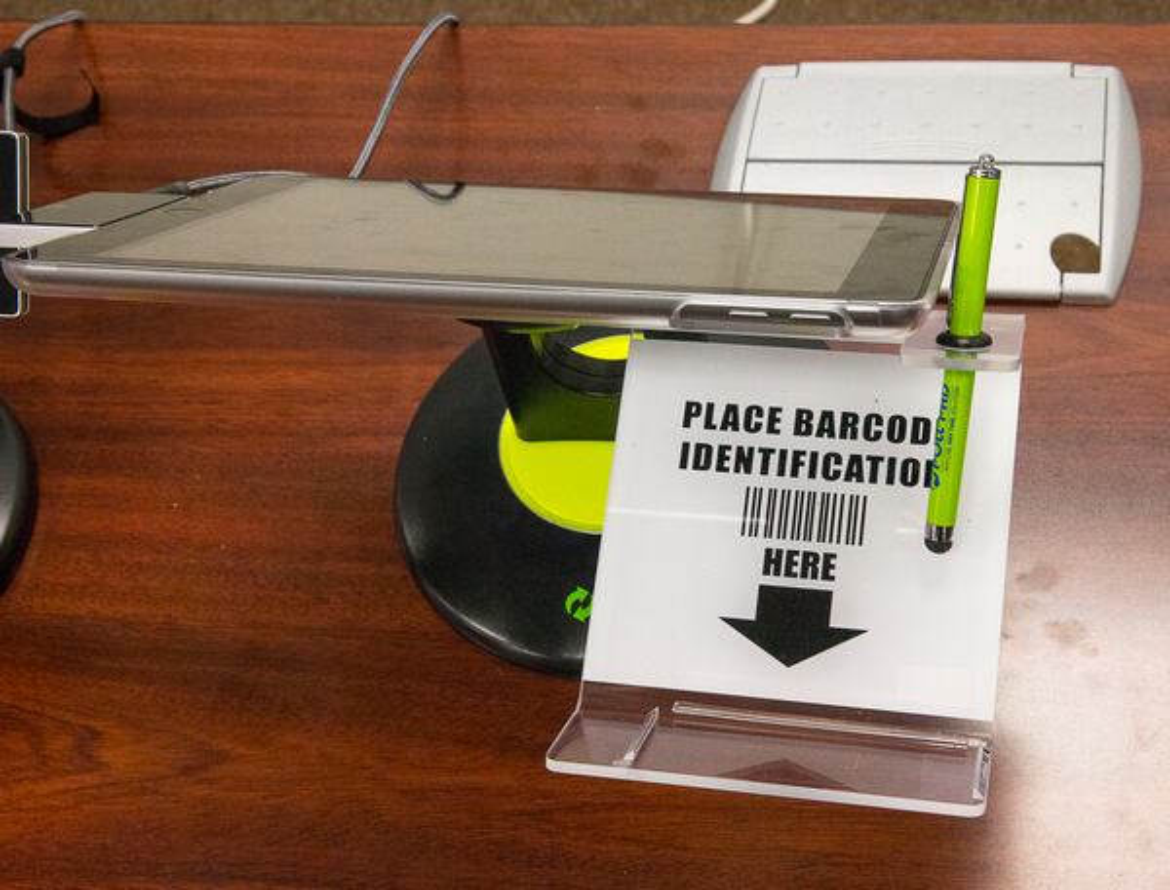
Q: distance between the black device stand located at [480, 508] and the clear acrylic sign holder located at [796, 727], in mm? 148mm
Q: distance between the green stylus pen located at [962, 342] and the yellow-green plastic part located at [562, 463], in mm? 172mm
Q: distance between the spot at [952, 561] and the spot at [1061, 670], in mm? 61mm
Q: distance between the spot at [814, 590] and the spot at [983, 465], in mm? 66mm
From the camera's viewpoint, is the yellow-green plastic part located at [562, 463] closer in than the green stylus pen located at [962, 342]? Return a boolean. false
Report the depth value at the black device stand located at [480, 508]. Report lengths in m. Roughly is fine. 0.78m
